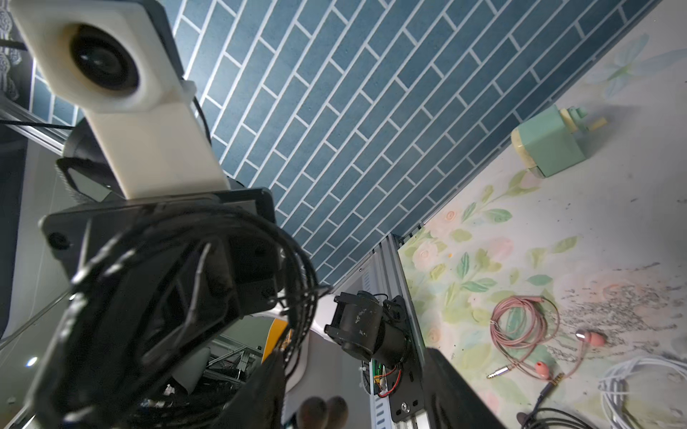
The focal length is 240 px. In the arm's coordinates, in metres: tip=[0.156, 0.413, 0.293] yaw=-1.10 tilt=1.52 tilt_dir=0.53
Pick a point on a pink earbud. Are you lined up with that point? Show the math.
Pink earbud: at (590, 337)
Spot straight below the gripper: below the picture
Error right in the picture ~ 0.065 m
Error up in the picture ~ 0.105 m
Picture right, in the arm's axes = (cos(yaw), sin(yaw)) = (cos(-1.10), sin(-1.10)) = (0.454, -0.891)
Picture up, in the arm's axes = (-sin(yaw), cos(yaw)) = (0.891, 0.454)
Move = error right * picture right + error up * picture up = 0.065 * (0.454, -0.891) + 0.105 * (0.891, 0.454) = (0.123, -0.010) m
New position = tip + move = (0.156, 0.413) + (0.123, -0.010) = (0.279, 0.403) m
Length of the move = sqrt(0.123**2 + (-0.010)**2) = 0.123 m
Lined up (within 0.02 m)? 0.123 >= 0.02, so no
